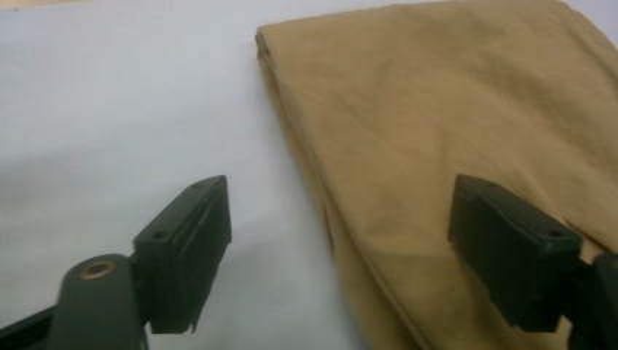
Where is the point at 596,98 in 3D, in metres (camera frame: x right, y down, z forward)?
(0.124, -0.033, 0.135)

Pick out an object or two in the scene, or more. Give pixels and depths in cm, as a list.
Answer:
- cloth (437,110): 13.3 cm

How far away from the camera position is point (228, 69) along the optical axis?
161mm

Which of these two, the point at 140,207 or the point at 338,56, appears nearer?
the point at 140,207

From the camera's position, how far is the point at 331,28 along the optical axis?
150 mm

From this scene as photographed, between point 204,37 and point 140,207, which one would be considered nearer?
point 140,207

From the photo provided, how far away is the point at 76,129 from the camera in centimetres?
13.4

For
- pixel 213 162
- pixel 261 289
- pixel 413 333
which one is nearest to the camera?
pixel 413 333

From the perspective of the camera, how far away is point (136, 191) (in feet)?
0.405

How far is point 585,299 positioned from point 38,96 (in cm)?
20.0

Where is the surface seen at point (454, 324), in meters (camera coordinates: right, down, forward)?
(0.038, 0.039, 0.082)

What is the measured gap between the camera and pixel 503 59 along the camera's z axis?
0.154 m

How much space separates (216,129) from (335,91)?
5.9 centimetres

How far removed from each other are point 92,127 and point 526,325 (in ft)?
0.541

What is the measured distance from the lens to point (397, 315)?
0.273ft

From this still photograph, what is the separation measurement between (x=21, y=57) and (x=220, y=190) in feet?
0.466

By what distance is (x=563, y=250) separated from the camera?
2.45 inches

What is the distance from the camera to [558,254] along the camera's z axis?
0.062 m
